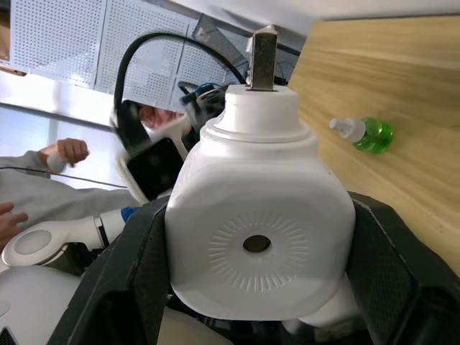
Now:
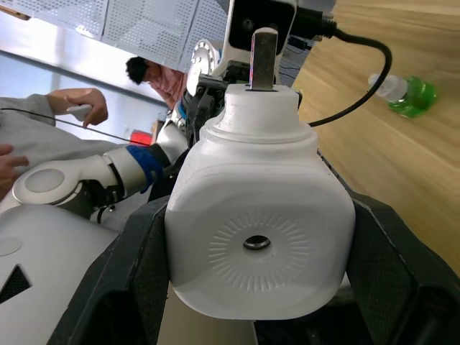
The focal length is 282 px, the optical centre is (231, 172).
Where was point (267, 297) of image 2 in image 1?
moved
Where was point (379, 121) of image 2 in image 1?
[349, 157]
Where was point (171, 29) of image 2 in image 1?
[160, 73]
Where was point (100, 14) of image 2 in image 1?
[92, 65]
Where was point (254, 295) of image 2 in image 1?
moved
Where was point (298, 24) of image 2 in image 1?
hidden
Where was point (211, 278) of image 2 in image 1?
moved
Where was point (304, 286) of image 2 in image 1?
moved
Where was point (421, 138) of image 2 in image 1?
[385, 173]
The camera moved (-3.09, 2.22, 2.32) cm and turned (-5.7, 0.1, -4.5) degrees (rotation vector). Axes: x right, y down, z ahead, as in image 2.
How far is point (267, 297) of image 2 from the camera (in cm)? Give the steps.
Same point in image 1: it moved, so can't triangulate
Depth by eye ~ 9.1 cm
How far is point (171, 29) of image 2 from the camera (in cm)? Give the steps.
Same point in image 1: (160, 73)
Lens distortion: small
Without the rotation = (160, 73) rotated by (5.7, -0.1, 4.5) degrees = (166, 35)
Shift in y = 35 - 29 = 6 px, too small to triangulate
Depth by eye ~ 139.8 cm
